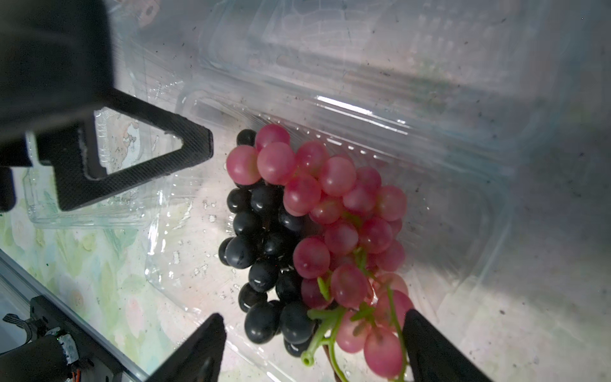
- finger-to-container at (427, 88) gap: 13.7 centimetres
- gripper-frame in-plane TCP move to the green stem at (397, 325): 4.0 centimetres to the right; 0.2 centimetres down
